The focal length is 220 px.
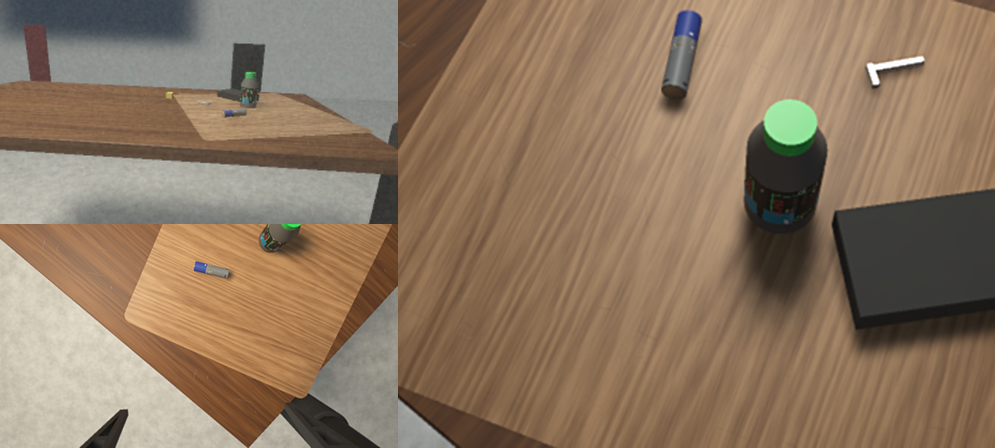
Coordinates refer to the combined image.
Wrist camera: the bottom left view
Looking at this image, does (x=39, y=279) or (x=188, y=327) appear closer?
(x=188, y=327)

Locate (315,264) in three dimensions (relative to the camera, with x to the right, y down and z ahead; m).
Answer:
(0.228, -0.139, 0.435)

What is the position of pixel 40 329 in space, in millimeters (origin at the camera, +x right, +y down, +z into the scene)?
(-870, -39, 1223)

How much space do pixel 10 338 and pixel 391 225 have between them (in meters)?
1.631

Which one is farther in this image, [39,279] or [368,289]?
[39,279]

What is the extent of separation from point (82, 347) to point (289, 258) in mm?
1172

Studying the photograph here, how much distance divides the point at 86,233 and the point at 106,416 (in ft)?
3.667

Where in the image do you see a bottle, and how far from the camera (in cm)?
(277,236), 35.9 cm

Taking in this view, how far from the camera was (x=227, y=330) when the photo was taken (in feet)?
1.448

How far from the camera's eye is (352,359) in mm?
1277

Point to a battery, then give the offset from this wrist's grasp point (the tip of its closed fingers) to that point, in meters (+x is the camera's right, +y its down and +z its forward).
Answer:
[211, 269], offset (0.017, -0.170, 0.270)

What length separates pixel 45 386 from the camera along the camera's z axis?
1.249 m

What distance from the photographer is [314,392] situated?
128.8 cm

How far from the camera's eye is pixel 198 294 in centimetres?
43.4

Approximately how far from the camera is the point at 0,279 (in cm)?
119.7

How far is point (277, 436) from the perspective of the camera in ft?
4.277

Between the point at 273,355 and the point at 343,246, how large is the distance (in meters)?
0.251

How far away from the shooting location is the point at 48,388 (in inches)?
49.22

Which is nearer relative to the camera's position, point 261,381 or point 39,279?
point 261,381
